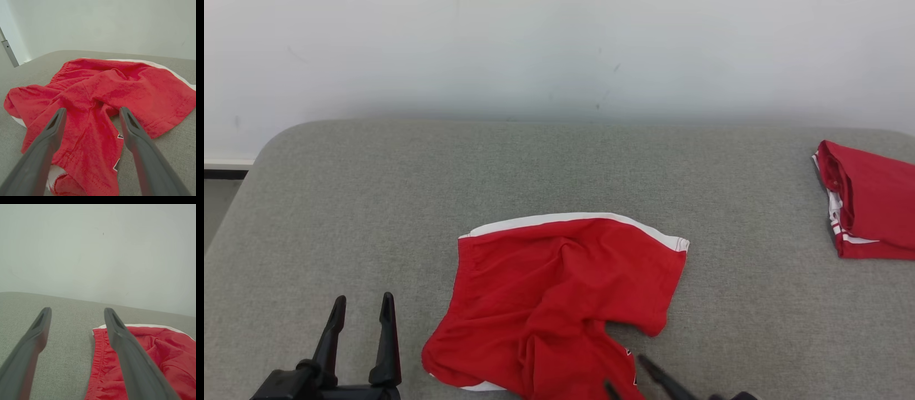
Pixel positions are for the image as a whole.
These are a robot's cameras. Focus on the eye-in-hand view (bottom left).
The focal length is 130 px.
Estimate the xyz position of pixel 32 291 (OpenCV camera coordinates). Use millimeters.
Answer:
(-332, -57, 632)

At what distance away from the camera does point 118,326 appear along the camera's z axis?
0.091 metres

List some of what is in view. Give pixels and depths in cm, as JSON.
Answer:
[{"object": "garment", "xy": [157, 356], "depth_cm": 27.3}]

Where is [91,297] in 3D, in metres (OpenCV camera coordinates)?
(-0.034, -0.025, 0.691)

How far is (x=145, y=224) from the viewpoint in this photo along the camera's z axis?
601mm

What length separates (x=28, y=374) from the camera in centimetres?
5.9

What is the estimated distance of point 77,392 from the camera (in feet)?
0.637

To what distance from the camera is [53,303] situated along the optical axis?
1.380 ft

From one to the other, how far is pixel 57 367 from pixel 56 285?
1.590 ft

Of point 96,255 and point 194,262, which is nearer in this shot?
point 96,255

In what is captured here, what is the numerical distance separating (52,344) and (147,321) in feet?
0.984

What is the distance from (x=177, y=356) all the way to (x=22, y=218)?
0.692 meters

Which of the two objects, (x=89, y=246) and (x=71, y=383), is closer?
(x=71, y=383)

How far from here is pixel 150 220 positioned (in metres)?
0.599

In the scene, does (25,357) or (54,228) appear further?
(54,228)

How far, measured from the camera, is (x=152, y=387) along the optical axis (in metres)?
0.057

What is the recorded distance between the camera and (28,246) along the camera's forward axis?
0.555 m

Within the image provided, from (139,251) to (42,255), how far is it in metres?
0.438
